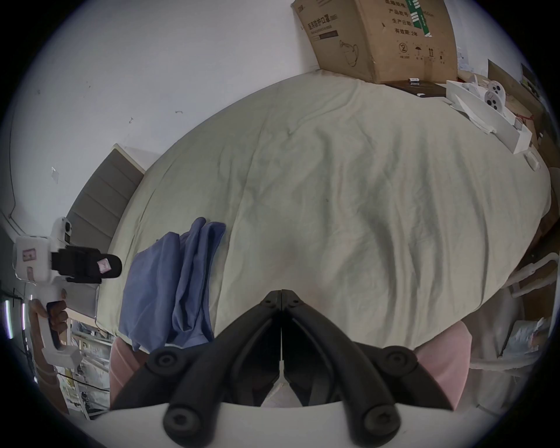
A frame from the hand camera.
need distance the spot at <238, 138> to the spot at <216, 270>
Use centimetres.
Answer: 36.3 centimetres
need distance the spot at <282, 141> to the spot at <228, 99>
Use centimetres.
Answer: 84.6 centimetres
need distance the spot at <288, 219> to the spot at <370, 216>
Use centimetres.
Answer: 10.0 centimetres
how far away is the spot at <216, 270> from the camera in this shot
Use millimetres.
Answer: 212 millimetres
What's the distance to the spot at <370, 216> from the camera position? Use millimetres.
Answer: 168 millimetres
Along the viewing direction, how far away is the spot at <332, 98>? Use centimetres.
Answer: 35.8 centimetres
